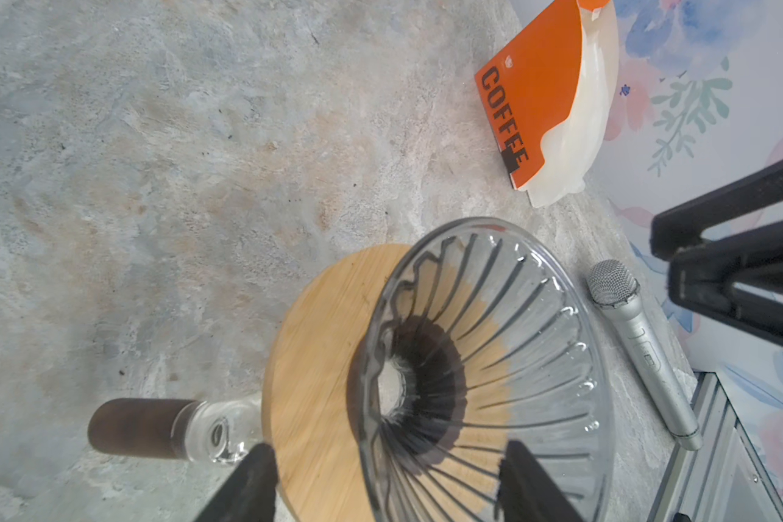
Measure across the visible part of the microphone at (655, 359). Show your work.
Physical size ≈ 23.2 cm
Edges: (598, 263), (702, 439)
Size in the image = √((702 − 598)² + (439 − 263)²) = 204 px
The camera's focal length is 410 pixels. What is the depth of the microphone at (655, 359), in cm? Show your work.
Depth = focal length × physical size / size in the image = 410 × 23.2 / 204 = 46.6 cm
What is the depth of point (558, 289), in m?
0.159
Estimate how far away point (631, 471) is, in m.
0.434
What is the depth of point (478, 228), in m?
0.140
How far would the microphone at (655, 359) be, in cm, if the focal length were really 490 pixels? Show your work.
Depth = focal length × physical size / size in the image = 490 × 23.2 / 204 = 55.7 cm
